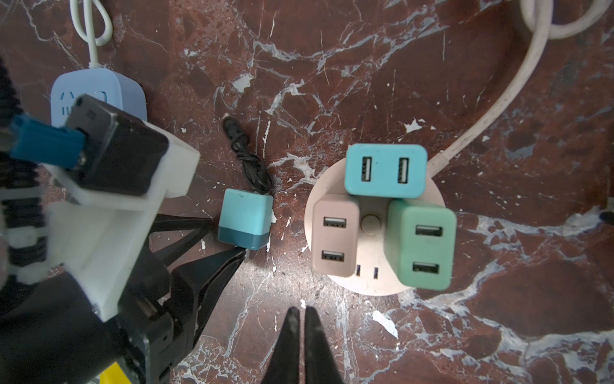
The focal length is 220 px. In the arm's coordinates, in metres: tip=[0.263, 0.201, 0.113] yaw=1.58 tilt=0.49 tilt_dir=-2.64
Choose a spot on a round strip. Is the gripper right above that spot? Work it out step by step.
Round strip: pixel (365, 282)
Spot straight below the gripper: (329, 248)
Offset right in the picture ≈ 0.030 m
Offset up in the picture ≈ -0.015 m
Picture right, in the arm's axes = (cos(yaw), sin(yaw)) = (cos(1.58), sin(1.58)) = (-0.009, 1.000)
Picture up, in the arm's axes = (-sin(yaw), cos(yaw)) = (-1.000, -0.009)
Move = offset right · picture right + offset up · picture up = 0.030 · (-0.009, 1.000) + (-0.015) · (-1.000, -0.009) = (0.015, 0.030) m
Goal = tip + move = (0.263, 0.201) + (0.015, 0.030) = (0.278, 0.231) m
Distance to move = √(0.015² + 0.030²) = 0.034 m
Lined up (within 0.02 m)? 0.034 ≥ 0.02, so no
